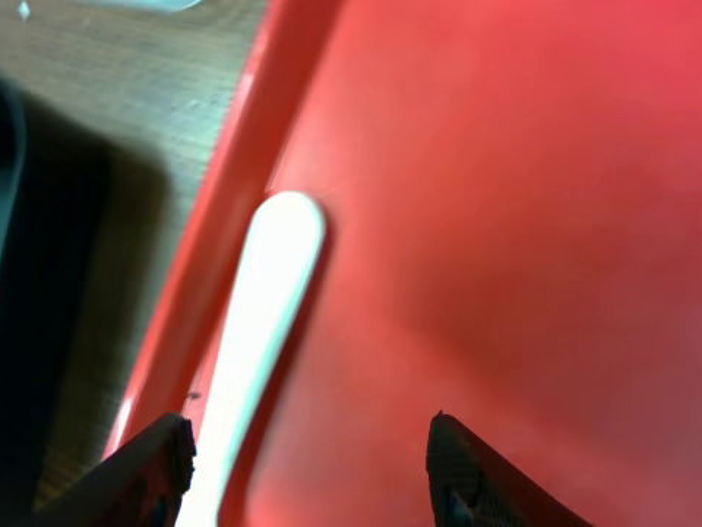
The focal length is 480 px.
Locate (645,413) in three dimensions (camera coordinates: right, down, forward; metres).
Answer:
(0.073, 0.037, 0.125)

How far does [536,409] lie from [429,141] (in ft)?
0.26

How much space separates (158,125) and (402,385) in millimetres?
120

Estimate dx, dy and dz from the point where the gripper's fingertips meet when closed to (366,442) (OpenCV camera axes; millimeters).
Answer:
(13, 19, 47)

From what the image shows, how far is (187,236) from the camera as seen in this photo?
0.451 feet

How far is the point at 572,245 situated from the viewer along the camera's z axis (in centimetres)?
12.8

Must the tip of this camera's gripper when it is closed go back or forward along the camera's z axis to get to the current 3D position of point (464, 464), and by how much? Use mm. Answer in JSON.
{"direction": "back", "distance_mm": 18}

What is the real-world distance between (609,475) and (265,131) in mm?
131

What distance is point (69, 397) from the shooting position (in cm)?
17.0

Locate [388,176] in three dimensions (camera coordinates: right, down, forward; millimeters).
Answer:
(10, -25, 140)

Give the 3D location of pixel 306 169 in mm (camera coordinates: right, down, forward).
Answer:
(-14, -29, 146)

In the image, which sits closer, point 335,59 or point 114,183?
point 335,59

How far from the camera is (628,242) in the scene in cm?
12.6

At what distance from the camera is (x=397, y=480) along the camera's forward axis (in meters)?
0.14

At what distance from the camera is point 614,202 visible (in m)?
0.13

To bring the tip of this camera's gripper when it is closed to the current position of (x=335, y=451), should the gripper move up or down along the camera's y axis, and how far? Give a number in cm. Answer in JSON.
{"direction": "down", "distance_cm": 2.2}

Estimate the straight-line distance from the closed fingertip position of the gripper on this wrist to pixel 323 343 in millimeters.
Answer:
51

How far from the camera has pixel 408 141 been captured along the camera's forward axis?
0.453ft

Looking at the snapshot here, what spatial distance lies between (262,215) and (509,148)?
2.85 inches

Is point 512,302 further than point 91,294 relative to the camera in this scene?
No

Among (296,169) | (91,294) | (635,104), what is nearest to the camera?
(635,104)

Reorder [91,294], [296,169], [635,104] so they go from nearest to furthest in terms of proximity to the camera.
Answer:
[635,104]
[296,169]
[91,294]

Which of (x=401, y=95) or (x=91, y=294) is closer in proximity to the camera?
(x=401, y=95)

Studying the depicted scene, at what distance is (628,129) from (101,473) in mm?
137

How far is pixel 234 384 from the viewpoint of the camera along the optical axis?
14.5 cm

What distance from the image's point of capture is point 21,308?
0.14 meters

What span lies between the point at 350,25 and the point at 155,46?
7.2cm
